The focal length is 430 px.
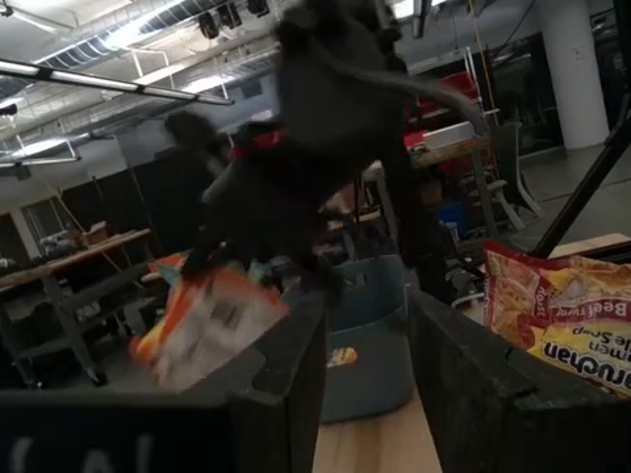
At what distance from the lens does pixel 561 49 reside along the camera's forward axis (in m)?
4.560

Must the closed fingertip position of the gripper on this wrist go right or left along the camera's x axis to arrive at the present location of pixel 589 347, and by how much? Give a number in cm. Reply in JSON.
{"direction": "right", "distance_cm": 18.7}

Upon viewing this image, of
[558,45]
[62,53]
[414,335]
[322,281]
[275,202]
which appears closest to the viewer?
[414,335]

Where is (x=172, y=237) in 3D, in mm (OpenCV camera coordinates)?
(-1500, 8, 4558)

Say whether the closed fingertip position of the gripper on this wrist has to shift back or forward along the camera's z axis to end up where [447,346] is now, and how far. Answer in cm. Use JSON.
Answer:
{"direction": "back", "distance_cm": 3.1}

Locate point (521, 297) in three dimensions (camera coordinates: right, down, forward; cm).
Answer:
(20.2, 6.0, 40.7)

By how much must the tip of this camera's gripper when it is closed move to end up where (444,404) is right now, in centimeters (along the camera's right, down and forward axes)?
(1.0, 1.2, -2.8)

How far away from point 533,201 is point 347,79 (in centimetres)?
331.8

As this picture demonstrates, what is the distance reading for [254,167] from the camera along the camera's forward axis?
0.284 metres

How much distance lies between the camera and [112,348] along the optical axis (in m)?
4.112

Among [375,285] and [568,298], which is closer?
[568,298]

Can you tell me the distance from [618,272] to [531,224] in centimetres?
313.6

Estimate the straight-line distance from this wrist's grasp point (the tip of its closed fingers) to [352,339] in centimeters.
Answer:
36.5

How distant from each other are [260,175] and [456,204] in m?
2.810

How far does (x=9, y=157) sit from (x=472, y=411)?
19.456 feet

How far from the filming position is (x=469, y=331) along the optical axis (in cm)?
7.9

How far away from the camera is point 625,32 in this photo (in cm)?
58.4

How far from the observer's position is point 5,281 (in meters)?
3.509

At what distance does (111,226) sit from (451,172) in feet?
11.513

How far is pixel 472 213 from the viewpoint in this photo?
289.9 centimetres

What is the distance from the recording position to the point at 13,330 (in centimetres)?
362.0

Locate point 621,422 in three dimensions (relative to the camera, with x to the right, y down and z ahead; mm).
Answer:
(29, 18, 38)

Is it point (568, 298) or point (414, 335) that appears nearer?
point (414, 335)

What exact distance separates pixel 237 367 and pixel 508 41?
5.486 m

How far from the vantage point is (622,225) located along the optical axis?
2.853 meters

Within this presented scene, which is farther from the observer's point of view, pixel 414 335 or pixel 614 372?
pixel 614 372

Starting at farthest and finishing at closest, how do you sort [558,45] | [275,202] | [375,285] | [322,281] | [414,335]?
[558,45]
[375,285]
[322,281]
[275,202]
[414,335]
